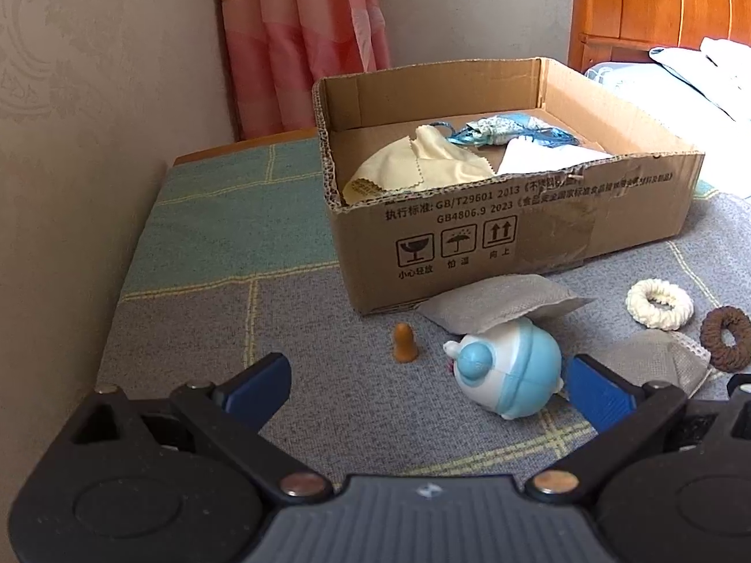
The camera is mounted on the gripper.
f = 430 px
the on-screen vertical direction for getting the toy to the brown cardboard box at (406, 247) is up
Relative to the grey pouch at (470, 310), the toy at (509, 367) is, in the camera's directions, 13 mm to the right, 20 mm down and 38 mm back.
